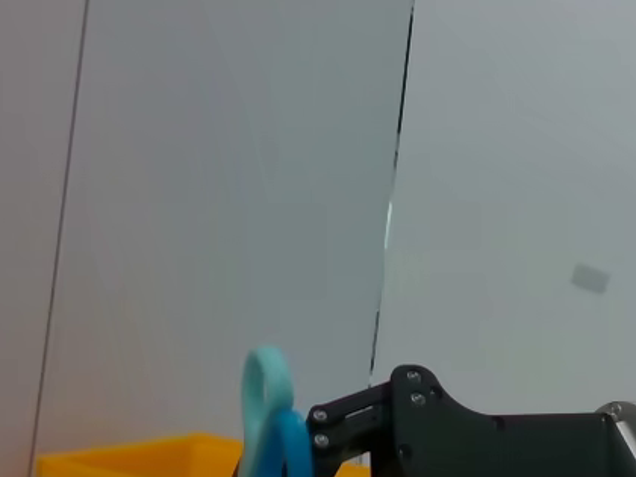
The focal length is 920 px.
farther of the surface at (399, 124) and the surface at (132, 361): the surface at (399, 124)
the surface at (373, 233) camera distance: 86.4 centimetres
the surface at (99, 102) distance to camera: 56.2 centimetres
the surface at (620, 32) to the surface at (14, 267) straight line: 55.4 centimetres
